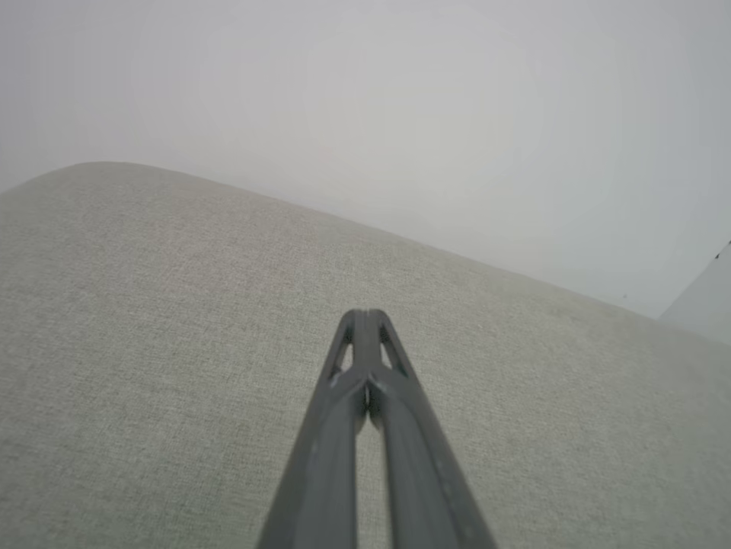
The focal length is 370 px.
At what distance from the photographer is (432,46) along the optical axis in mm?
496

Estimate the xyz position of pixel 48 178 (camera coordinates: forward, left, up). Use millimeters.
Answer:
(368, 323, 98)

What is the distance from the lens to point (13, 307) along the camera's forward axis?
0.724 feet

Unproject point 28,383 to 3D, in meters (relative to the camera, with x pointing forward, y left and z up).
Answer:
(0.187, 0.173, -0.056)

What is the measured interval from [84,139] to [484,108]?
619mm

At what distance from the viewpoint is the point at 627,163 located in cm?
59.1

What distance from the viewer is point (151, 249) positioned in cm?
30.1

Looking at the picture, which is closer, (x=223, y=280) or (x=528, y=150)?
(x=223, y=280)

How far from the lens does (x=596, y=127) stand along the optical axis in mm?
558

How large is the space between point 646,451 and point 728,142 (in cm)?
59.8

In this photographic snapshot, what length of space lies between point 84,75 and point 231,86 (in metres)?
0.211

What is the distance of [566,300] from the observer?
41.9cm

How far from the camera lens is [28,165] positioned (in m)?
0.581

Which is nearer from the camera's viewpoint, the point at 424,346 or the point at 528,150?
the point at 424,346

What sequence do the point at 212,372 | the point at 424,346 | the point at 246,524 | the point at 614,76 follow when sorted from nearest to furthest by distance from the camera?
1. the point at 246,524
2. the point at 212,372
3. the point at 424,346
4. the point at 614,76

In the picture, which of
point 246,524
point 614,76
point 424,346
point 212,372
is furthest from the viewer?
point 614,76

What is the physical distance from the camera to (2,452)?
0.161 meters

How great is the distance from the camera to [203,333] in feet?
0.801

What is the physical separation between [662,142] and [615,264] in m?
0.232

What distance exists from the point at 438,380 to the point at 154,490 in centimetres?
17.9

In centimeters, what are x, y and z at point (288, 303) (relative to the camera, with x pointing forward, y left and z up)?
(28.9, 5.8, -2.2)

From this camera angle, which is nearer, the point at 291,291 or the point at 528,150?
the point at 291,291

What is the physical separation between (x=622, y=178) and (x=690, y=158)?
0.111m
